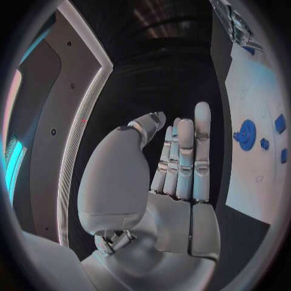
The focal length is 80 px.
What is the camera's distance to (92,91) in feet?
4.705

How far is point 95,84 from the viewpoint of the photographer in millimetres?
1447
